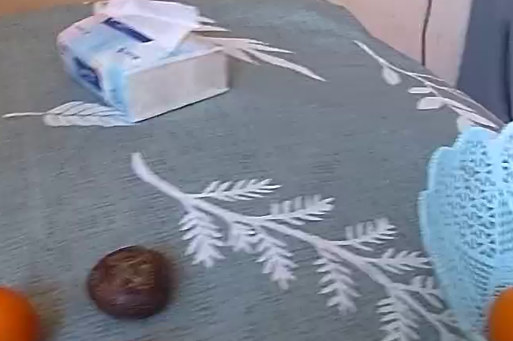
Query: Is the width of the dark wrinkled fruit located at column 130, row 282 shorter than 0.024 metres? Reply YES or NO.
Result: NO.
Query: To get to the tissue box located at column 142, row 69, which way along the depth axis does the dark wrinkled fruit located at column 130, row 282 move, closer to the camera or farther from it?
Result: Farther.
Query: Answer up or down. In the frame, which way is the dark wrinkled fruit located at column 130, row 282 from the tissue box located at column 142, row 69?
Result: Down.
